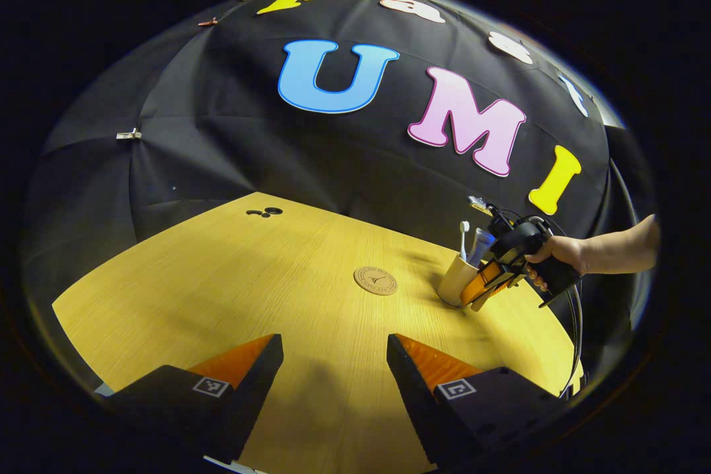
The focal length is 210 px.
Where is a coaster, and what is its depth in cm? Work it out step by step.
Location: (375, 280)
Edges: (355, 270), (396, 291)
Span in pixels = √((396 − 355)² + (291 − 270)²) = 46 px
Physical span ≈ 9.0 cm
Depth = focal length × physical span / span in pixels = 210 × 9.0 / 46 = 41.1 cm
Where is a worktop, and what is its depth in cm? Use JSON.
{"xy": [259, 285], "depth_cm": 30.1}
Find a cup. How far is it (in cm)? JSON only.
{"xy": [457, 282], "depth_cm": 36.4}
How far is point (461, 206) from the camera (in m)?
0.593
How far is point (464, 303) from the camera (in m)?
0.345
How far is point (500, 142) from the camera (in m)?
0.434
